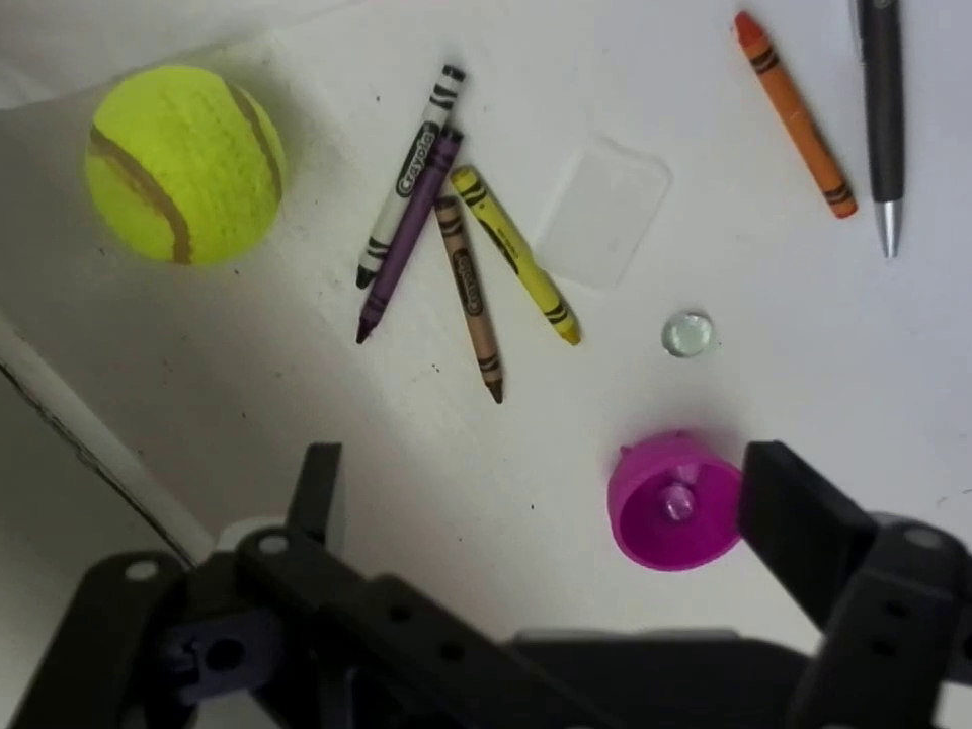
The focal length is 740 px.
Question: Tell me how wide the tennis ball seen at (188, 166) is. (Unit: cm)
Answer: 5.8 centimetres.

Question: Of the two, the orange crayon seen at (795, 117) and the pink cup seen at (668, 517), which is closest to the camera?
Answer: The orange crayon.

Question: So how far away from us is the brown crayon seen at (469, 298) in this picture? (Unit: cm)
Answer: 28.9 centimetres.

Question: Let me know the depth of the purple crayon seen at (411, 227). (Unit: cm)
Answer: 27.8 centimetres.

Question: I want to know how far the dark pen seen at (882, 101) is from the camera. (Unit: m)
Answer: 0.259 metres.

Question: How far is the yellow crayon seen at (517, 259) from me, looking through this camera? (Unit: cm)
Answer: 28.3 centimetres.

